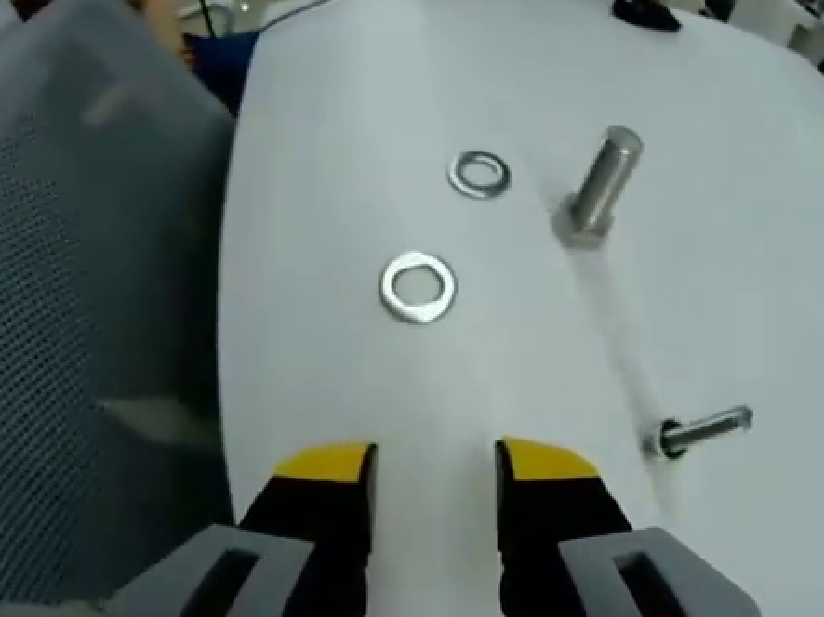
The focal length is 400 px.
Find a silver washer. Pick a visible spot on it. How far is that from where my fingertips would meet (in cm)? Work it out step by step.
Where the fingertips would meet: pixel (433, 449), depth: about 12.5 cm
Silver washer: pixel (426, 313), depth: about 17.9 cm
Forward = object depth - fingertip depth = 17.9 - 12.5 = 5.4 cm
Right of the fingertips: about -0.2 cm
Down from the fingertips: about -4.2 cm
Distance = sqrt(forward^2 + right^2 + down^2) = sqrt(5.4^2 + (-0.2)^2 + (-4.2)^2) = 6.8 cm
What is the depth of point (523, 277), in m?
0.190
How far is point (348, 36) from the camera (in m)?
0.317
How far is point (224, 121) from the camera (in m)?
0.256
